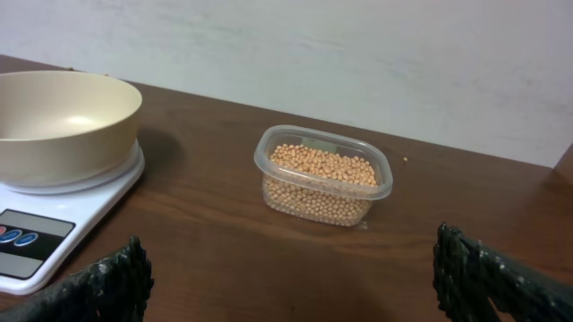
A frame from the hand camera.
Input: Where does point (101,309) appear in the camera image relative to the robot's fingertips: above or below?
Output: Point (101,309) appears below the robot's fingertips in the camera image.
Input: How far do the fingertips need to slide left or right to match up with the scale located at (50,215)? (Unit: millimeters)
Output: 217 mm to the left to line up with the scale located at (50,215).
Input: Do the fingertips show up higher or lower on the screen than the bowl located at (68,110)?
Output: The fingertips are lower in the camera image.
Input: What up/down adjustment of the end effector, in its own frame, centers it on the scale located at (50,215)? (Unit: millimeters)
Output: The up/down offset of the scale located at (50,215) from the tool axis, in the tool frame, is 86 mm down.
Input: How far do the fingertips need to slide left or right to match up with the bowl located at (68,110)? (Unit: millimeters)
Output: 268 mm to the left to line up with the bowl located at (68,110).
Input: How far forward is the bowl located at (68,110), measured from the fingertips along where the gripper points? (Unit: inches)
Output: Around 10.8 in forward.
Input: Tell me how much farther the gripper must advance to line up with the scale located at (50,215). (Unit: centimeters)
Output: The scale located at (50,215) is 14.8 cm ahead.
